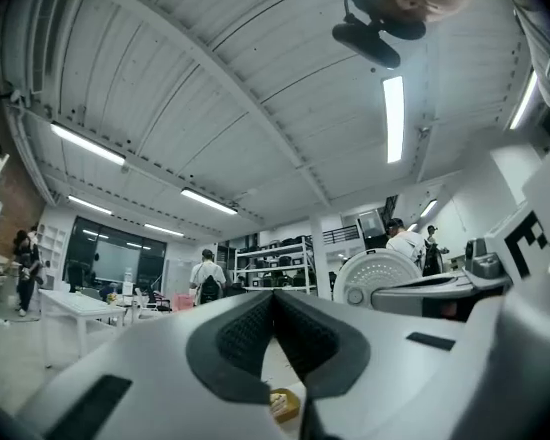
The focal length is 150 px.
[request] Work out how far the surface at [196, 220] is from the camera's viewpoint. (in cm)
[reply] About 417 centimetres from the camera.
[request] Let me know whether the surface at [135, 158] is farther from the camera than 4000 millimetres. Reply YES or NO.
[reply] NO
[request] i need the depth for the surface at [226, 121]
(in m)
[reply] Maybe 1.59 metres.
